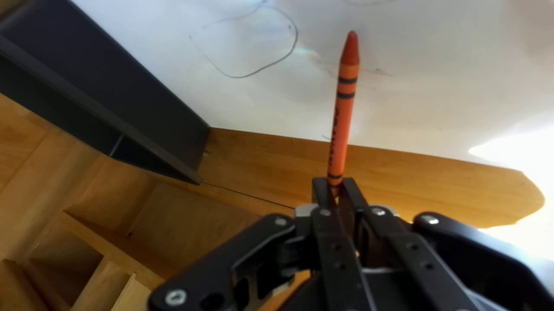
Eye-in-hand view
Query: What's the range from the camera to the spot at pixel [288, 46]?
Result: approximately 5.7 in
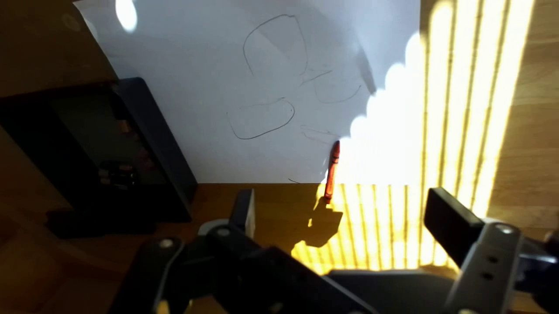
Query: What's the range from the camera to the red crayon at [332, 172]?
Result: approximately 13.1 in
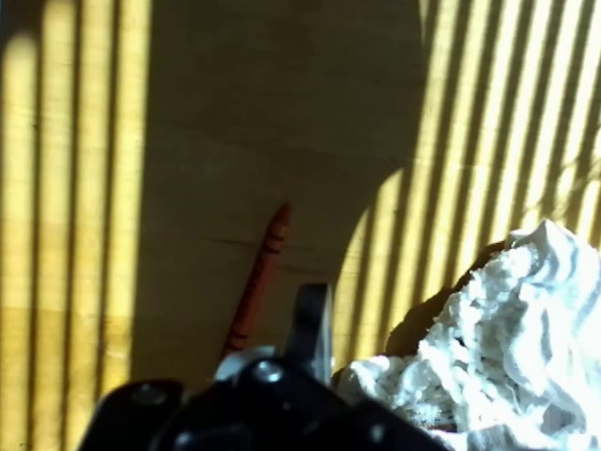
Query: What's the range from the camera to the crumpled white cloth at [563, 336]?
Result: approximately 11.3 in
